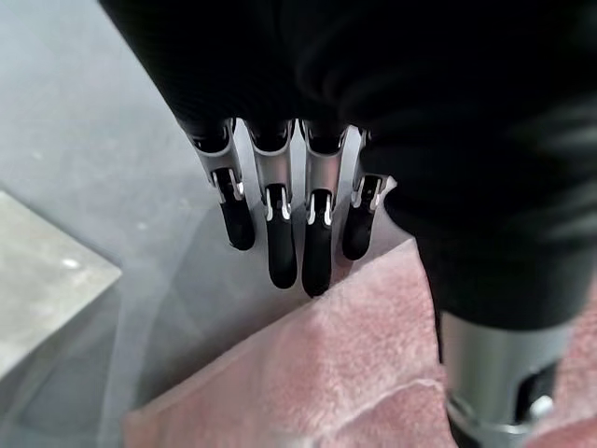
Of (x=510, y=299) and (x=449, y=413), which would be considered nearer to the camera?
(x=510, y=299)

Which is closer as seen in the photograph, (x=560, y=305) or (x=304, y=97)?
(x=560, y=305)

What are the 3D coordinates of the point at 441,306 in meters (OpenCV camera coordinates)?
(0.039, 0.019, 0.083)

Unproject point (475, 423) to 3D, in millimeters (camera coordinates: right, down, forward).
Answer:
(48, 51, 82)

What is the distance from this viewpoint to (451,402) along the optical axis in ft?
0.30

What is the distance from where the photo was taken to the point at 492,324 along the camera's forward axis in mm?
65

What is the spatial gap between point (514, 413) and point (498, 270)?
0.146ft

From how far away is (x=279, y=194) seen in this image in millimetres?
152

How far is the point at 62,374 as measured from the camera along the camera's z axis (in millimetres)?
164

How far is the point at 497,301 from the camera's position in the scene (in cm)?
6.3

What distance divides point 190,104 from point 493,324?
4.18 inches

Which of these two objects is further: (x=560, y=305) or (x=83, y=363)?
(x=83, y=363)

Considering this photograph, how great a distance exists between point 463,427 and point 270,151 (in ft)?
0.41

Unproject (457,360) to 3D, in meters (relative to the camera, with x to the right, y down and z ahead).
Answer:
(0.042, 0.033, 0.081)

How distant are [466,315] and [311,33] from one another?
72 mm

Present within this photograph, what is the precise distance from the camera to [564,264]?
0.06 metres

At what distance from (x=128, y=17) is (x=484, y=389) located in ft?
0.41

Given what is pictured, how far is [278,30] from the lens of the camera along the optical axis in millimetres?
66

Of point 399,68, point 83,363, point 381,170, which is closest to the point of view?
point 399,68

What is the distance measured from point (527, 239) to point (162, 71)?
9.8 centimetres

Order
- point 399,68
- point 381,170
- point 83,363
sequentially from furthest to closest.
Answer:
point 83,363 → point 381,170 → point 399,68

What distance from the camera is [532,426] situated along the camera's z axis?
80mm

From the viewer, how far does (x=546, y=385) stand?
72 mm
